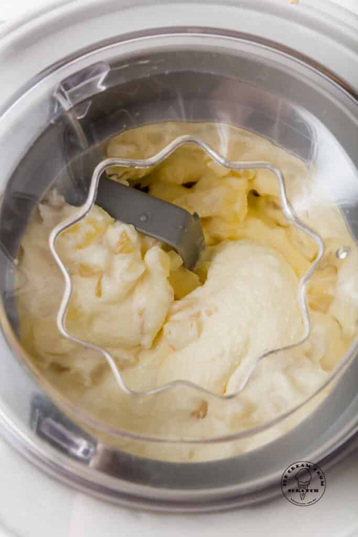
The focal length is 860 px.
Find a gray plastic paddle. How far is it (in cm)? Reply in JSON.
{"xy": [153, 218], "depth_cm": 41.4}
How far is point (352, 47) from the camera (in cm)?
40.9
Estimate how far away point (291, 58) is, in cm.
41.0
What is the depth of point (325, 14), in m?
0.411
